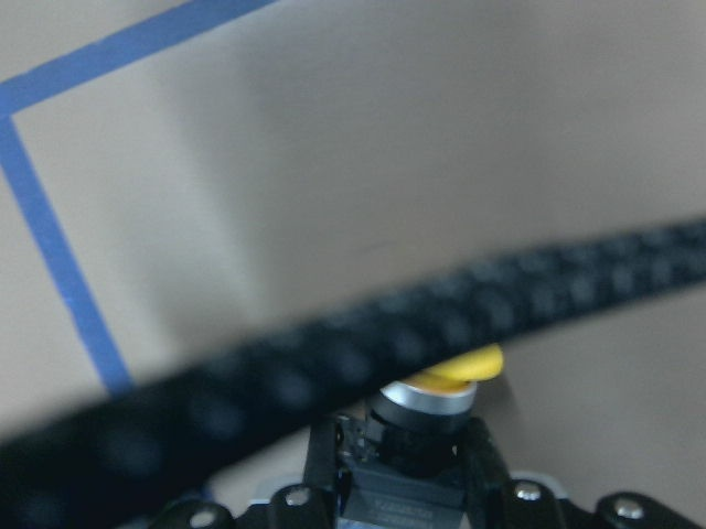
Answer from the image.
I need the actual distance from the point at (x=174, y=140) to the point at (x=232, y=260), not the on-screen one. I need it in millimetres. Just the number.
42

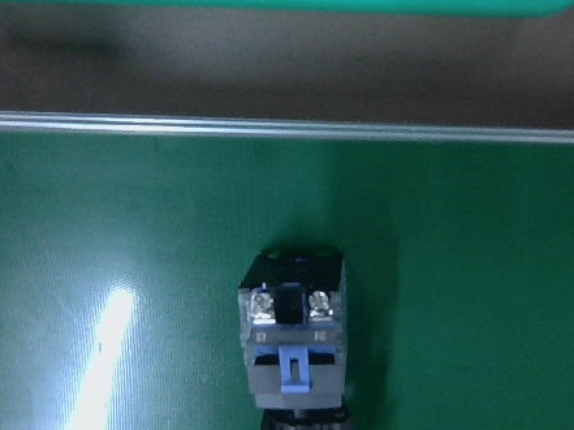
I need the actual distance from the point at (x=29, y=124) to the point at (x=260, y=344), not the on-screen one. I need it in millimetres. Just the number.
101

